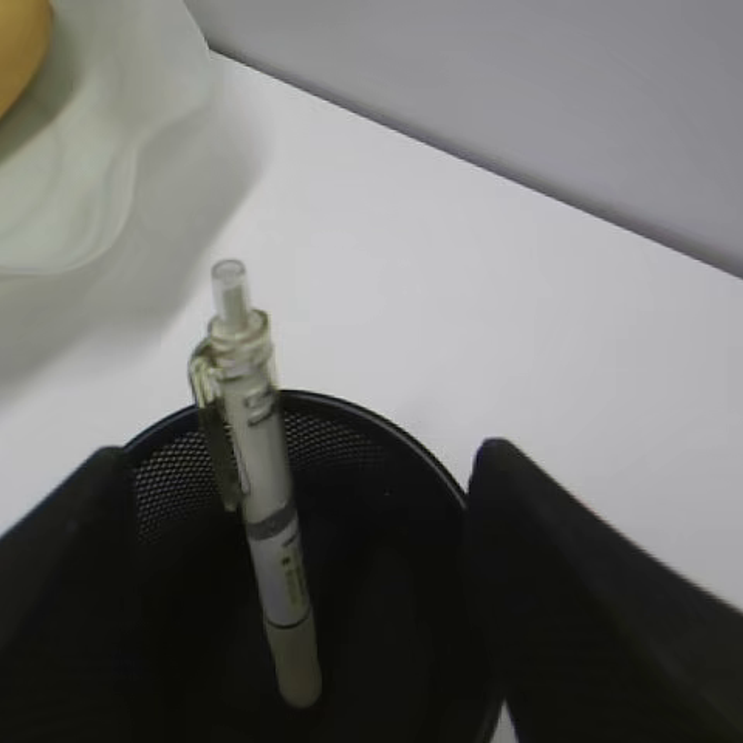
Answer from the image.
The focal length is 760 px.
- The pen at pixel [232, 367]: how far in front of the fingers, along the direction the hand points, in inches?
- 0.4 inches
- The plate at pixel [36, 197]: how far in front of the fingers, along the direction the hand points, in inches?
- 7.4 inches
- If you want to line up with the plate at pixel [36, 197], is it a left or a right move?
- Left
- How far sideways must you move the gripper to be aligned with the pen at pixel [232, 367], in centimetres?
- Left by 1.1 centimetres
